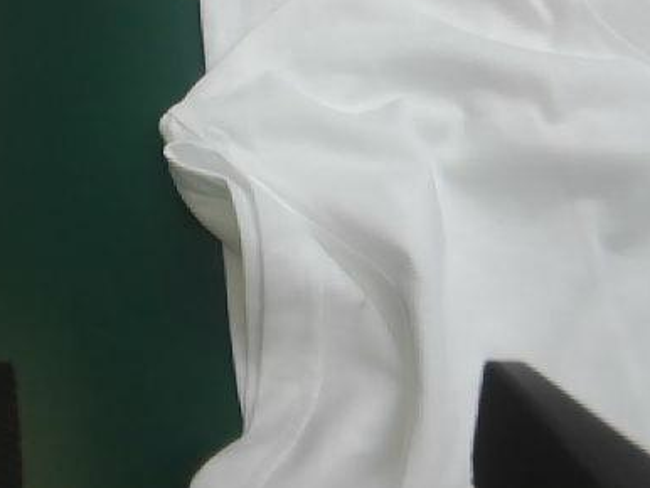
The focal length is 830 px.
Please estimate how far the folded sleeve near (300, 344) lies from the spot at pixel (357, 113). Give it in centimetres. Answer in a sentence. The distance separating the folded sleeve near (300, 344) and the spot at pixel (357, 113) is roughly 9.3 centimetres.
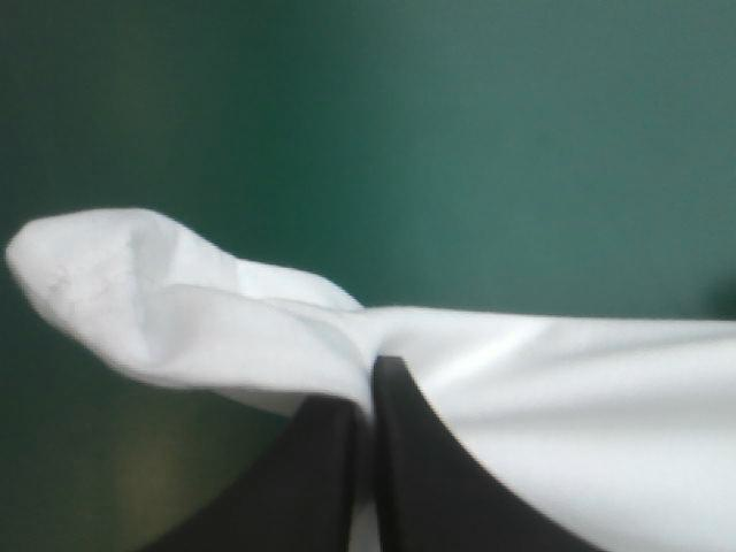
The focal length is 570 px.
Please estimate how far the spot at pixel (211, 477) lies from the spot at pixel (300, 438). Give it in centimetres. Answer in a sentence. The distance separating the spot at pixel (211, 477) and the spot at pixel (300, 438) is roughly 16.0 centimetres.
